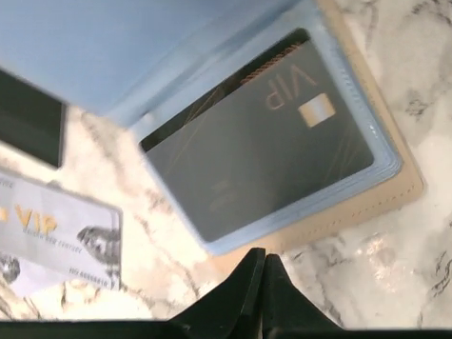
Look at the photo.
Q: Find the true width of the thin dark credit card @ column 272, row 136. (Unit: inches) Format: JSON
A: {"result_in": 2.1}
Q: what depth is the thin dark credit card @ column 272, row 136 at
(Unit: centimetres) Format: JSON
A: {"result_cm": 14.2}
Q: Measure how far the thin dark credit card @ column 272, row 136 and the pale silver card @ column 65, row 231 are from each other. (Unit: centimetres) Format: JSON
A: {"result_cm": 13.8}
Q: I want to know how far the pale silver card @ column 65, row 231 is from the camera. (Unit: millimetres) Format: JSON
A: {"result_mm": 206}
